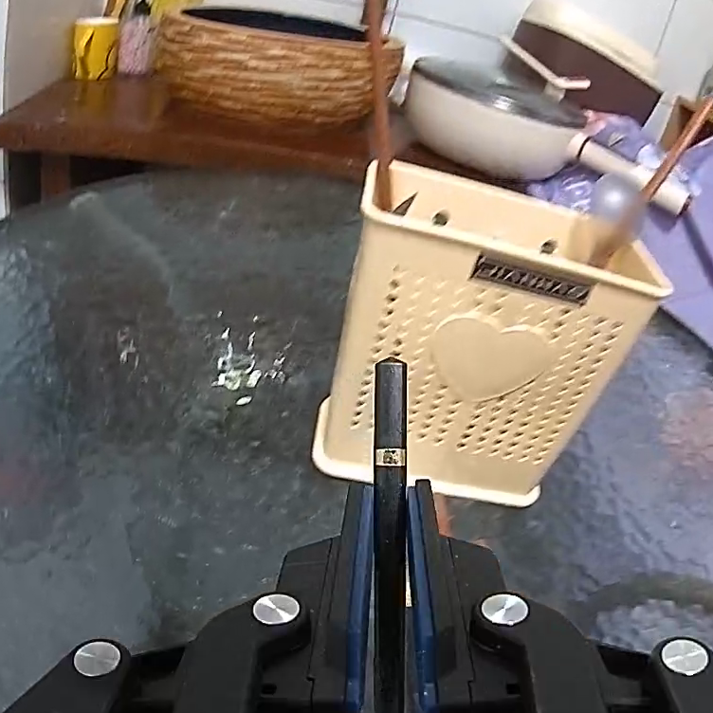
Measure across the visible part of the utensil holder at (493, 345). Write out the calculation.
Real span ≈ 16.8 cm
Edges: (465, 497), (525, 197)
Span in pixels = √((525 − 465)² + (497 − 197)²) = 306 px
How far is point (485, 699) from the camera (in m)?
0.066
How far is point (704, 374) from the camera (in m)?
0.520
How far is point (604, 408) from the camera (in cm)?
43.1
